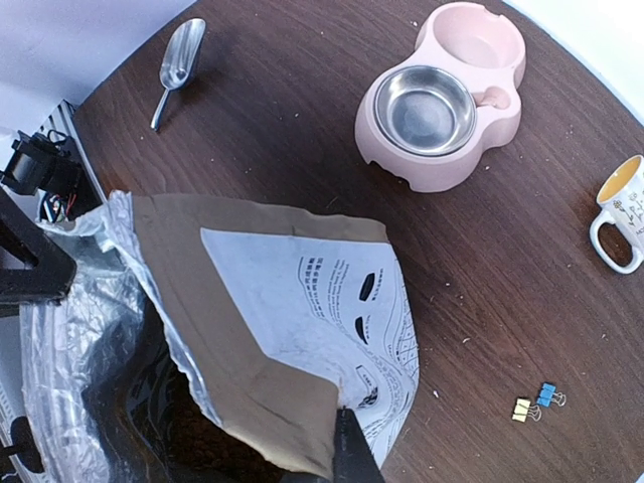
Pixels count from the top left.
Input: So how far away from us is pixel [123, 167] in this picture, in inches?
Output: 17.8 in
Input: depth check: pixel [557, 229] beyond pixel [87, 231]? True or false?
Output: True
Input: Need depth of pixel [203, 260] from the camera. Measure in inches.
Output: 4.0 in
